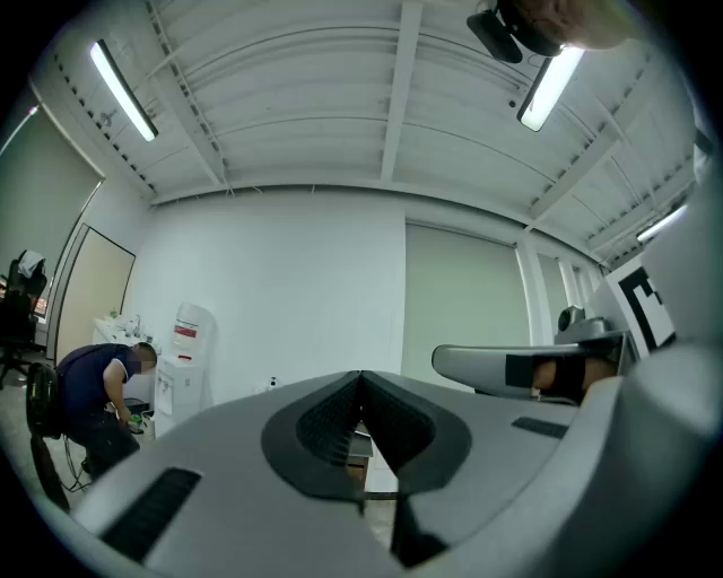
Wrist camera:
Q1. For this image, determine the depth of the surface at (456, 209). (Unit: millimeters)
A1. 1548 millimeters

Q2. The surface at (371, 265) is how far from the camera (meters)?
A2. 1.331 meters

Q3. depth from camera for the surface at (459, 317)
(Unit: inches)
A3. 53.0 inches

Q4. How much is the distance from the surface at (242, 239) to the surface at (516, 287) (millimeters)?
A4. 2860 millimeters

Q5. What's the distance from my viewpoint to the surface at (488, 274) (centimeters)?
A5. 149.1 centimeters

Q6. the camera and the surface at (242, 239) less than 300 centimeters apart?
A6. yes

